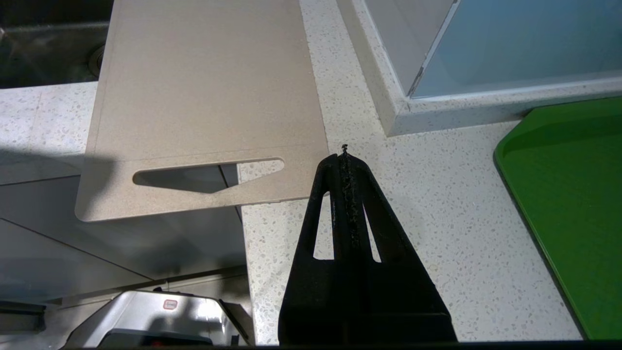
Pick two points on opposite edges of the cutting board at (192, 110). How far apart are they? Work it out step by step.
Real span ~ 25.3 cm
Edge pixels: (94, 110), (319, 110)
Span in the image = 319 - 94 = 225 px
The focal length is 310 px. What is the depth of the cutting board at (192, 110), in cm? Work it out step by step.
Depth = focal length * real span / span in the image = 310 * 25.3 / 225 = 34.9 cm
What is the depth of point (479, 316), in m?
0.278
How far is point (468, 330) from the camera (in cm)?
27.2
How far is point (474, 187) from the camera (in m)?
0.339
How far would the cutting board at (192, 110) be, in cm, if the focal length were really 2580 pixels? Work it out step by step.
Depth = focal length * real span / span in the image = 2580 * 25.3 / 225 = 290.1 cm
